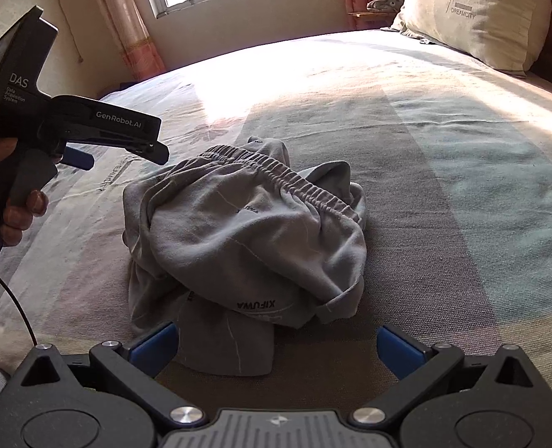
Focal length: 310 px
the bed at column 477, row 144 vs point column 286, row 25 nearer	The bed at column 477, row 144
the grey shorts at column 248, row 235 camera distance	17.5 centimetres
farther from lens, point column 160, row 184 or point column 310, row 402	Point column 160, row 184
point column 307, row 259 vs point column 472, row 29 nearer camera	Point column 307, row 259
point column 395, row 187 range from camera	28.9 centimetres
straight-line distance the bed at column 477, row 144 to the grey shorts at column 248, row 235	31.6 centimetres
